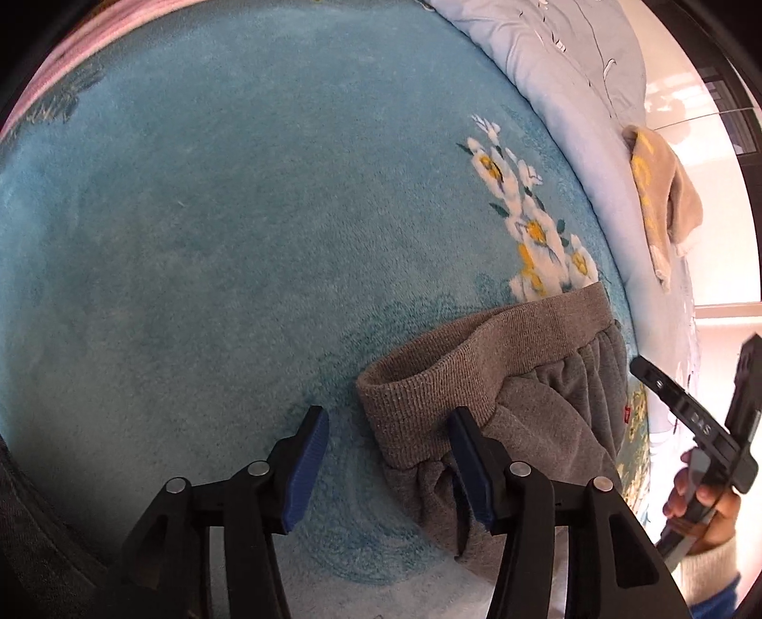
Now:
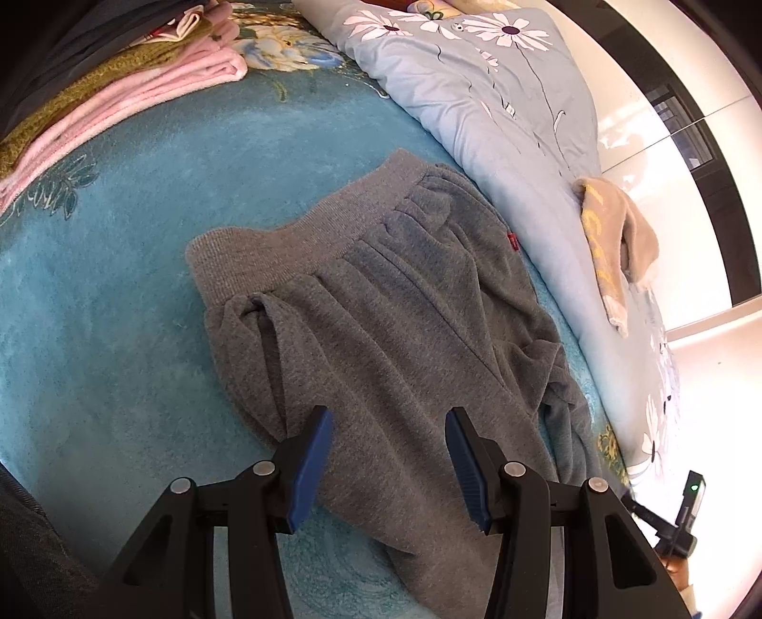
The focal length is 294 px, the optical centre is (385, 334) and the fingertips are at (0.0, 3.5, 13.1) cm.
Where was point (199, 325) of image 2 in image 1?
[206, 202]
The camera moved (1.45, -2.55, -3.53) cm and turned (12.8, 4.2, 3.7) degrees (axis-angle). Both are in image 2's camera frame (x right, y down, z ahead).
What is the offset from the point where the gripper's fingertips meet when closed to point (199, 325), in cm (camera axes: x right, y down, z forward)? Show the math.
Match in image 1: (206, 202)
Lens distortion: too large to triangulate
Estimated depth ≈ 14.6 cm
Right of the camera ≈ -10.8 cm
Down from the camera ≈ -0.5 cm
From the fingertips = (right, down, depth) − fingertips = (-10.8, -0.5, 14.6) − (0.0, 3.5, 13.1) = (-10.8, -4.0, 1.5) cm
If I closed now, would that point be between the fingertips? no
